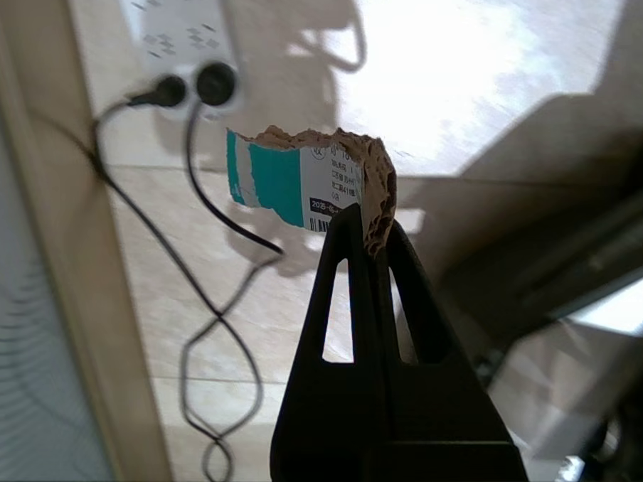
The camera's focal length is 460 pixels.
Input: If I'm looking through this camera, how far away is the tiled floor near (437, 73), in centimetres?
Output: 47 centimetres
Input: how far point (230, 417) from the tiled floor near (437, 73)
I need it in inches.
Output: 23 inches
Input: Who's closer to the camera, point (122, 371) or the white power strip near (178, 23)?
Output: The white power strip near (178, 23)
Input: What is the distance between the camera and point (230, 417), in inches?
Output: 29 inches
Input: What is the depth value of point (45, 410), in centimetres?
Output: 48 centimetres
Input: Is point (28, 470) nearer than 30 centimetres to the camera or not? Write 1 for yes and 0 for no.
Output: 0
